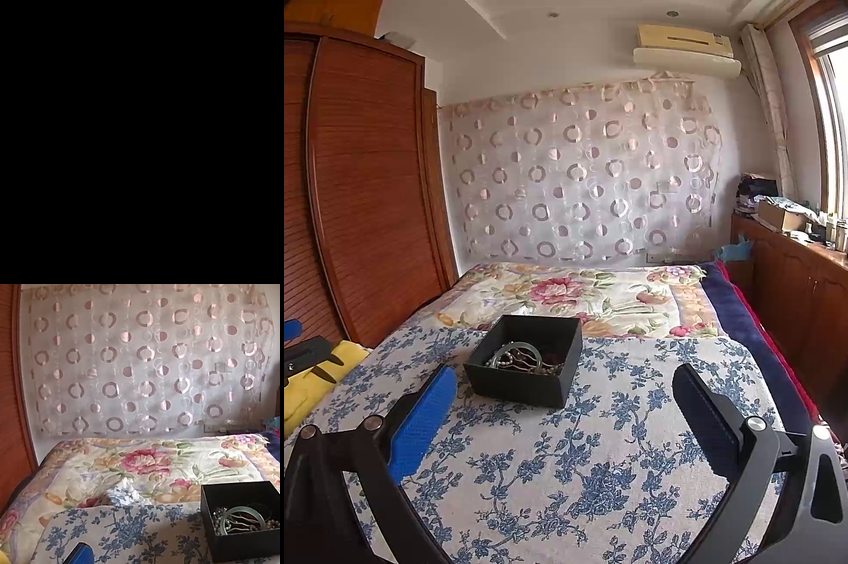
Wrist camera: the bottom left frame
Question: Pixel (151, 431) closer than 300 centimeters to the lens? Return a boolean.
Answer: true

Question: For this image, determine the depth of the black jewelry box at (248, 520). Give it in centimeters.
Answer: approximately 32.1 centimeters

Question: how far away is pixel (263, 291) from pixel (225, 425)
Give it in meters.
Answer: approximately 1.430 meters

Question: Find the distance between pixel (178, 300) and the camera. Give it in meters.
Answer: approximately 1.924 meters

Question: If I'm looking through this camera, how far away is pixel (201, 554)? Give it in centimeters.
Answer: approximately 29.5 centimeters

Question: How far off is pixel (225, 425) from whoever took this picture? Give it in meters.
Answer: approximately 2.183 meters

